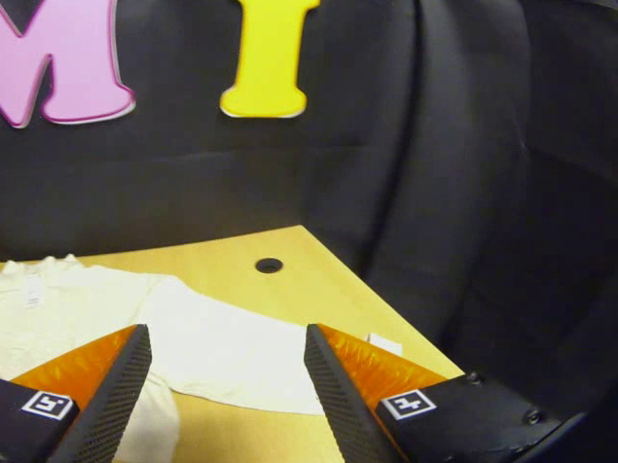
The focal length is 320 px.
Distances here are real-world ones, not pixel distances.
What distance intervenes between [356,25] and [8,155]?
29.45 inches

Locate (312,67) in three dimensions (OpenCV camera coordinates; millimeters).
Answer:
(28, -357, 536)

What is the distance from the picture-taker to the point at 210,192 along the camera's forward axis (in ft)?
1.918

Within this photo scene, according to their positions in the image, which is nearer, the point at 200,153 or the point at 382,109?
the point at 200,153

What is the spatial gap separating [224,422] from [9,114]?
1.905 feet

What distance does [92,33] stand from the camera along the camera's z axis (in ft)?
0.948

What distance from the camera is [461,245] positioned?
26.88 inches

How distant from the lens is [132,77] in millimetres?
373

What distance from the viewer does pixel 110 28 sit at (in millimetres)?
303

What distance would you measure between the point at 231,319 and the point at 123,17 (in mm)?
571

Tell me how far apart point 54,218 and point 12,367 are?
337mm

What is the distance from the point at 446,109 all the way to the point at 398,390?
704mm

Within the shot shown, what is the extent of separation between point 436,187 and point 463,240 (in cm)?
15.6

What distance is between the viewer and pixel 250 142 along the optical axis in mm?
562

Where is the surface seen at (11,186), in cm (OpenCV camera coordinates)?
(-50.4, -7.3, 34.8)

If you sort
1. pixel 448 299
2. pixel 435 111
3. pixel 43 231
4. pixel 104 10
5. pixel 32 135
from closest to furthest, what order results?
pixel 104 10 < pixel 32 135 < pixel 43 231 < pixel 435 111 < pixel 448 299

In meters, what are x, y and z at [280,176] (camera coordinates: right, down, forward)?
(-0.058, -0.131, 0.648)

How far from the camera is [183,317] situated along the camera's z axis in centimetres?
43.4

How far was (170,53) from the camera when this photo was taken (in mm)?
385

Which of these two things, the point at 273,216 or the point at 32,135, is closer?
the point at 32,135

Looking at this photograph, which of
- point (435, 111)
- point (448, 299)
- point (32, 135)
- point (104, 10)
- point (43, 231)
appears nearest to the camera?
point (104, 10)

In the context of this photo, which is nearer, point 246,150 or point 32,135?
point 32,135

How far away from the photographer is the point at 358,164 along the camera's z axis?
2.357 ft
